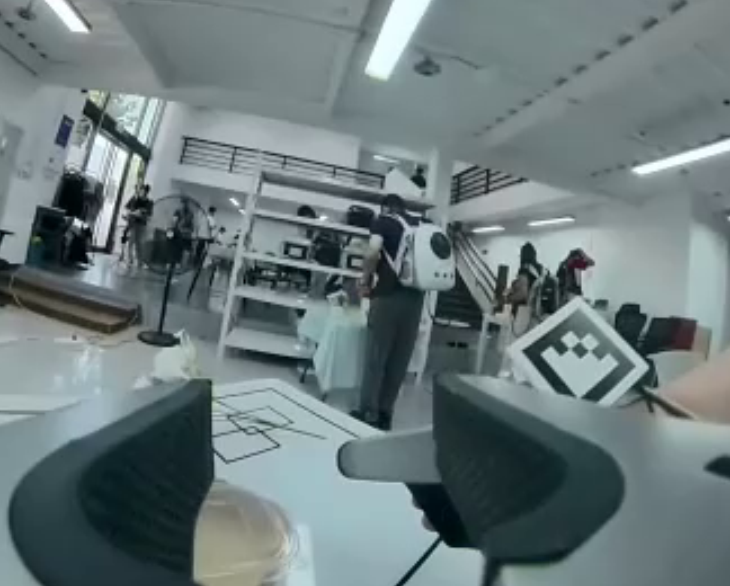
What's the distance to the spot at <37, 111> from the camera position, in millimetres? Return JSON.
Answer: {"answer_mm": 2518}
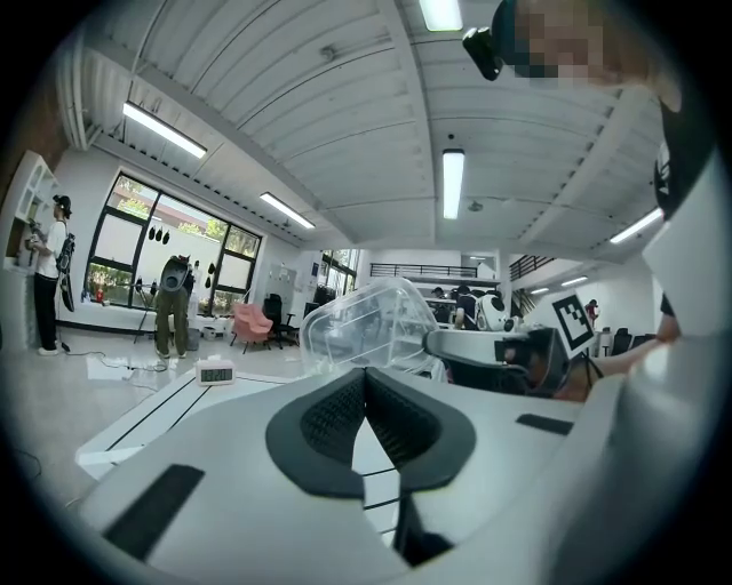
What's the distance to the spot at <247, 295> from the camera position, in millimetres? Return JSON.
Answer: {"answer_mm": 3678}
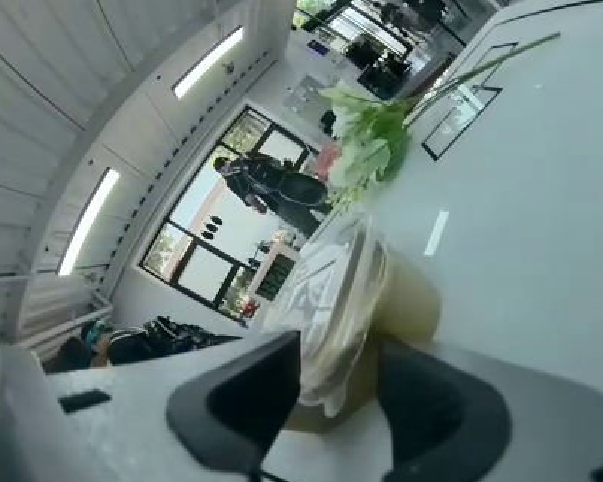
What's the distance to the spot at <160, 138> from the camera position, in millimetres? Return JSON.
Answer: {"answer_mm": 2844}
